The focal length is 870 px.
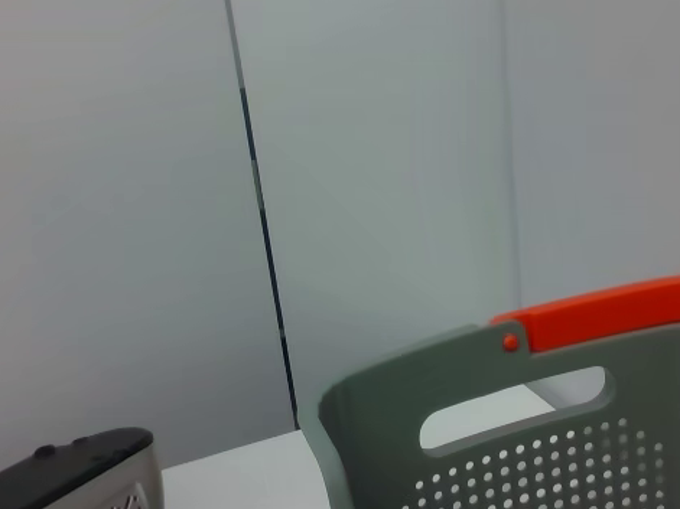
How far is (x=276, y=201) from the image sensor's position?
75.0cm

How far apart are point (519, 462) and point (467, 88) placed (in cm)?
37.5

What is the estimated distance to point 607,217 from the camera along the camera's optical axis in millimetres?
680

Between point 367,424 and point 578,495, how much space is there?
0.148 meters

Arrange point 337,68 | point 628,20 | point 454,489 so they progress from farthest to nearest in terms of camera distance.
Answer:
point 337,68 → point 628,20 → point 454,489

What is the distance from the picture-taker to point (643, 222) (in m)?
0.640

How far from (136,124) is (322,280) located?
8.47 inches

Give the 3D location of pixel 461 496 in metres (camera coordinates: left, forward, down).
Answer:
(-0.065, 0.477, 0.131)

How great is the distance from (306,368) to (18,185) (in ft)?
0.993

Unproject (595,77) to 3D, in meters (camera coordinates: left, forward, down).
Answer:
(-0.187, 0.647, -0.130)

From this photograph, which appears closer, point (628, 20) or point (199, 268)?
point (628, 20)

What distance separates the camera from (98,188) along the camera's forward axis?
70.6 cm

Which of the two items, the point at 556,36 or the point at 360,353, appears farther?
the point at 360,353

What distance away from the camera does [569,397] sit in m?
0.753

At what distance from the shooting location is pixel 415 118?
0.756m

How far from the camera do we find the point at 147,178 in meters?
0.714

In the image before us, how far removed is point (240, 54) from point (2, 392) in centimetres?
34.8

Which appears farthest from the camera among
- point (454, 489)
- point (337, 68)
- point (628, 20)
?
point (337, 68)

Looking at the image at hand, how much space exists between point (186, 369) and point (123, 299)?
8.9cm

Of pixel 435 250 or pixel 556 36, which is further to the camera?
pixel 435 250

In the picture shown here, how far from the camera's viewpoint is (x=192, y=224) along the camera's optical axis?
0.738 metres

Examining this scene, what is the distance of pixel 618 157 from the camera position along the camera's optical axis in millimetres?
647

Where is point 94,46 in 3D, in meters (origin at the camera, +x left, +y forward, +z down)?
(0.188, 0.668, -0.159)
